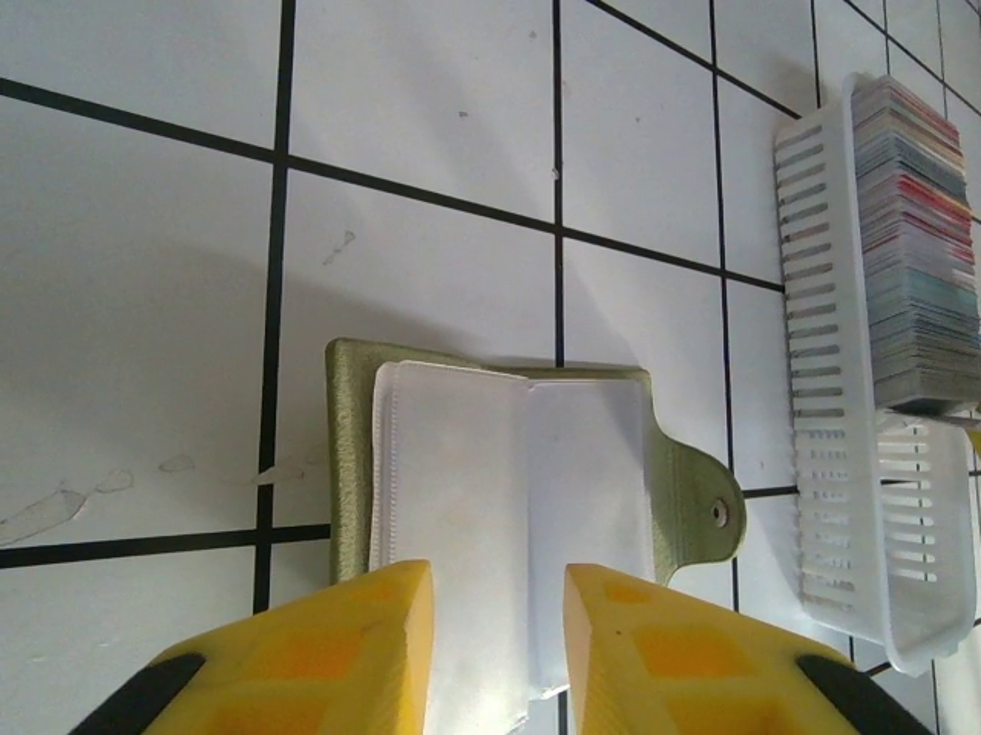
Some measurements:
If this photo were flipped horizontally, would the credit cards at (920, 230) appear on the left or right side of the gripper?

left

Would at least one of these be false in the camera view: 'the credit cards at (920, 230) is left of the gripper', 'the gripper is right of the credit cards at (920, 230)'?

yes

